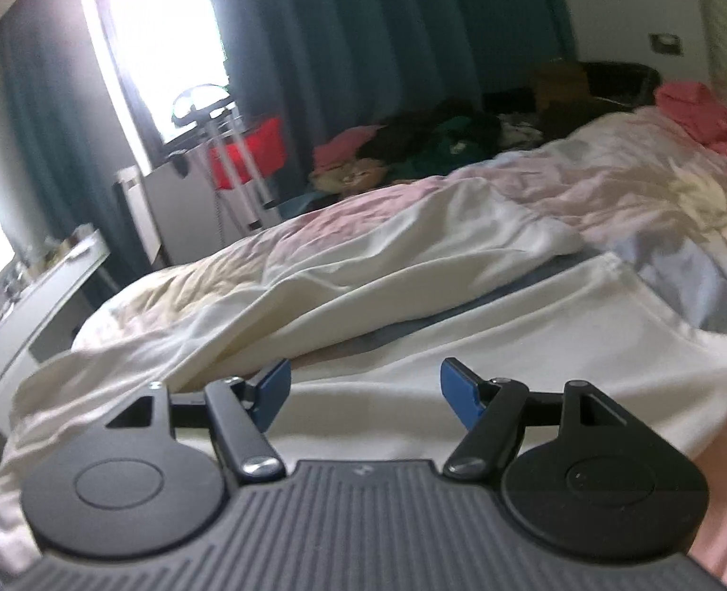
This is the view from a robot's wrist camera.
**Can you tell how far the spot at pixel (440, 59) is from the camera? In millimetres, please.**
1441 millimetres.

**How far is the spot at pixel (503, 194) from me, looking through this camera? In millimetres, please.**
530 millimetres.

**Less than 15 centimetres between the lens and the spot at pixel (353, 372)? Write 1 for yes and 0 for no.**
0

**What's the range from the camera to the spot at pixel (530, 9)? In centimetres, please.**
128.3 centimetres.

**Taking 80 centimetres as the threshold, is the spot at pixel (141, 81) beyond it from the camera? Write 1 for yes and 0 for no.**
1

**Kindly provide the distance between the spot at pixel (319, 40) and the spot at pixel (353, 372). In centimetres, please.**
162.7 centimetres.

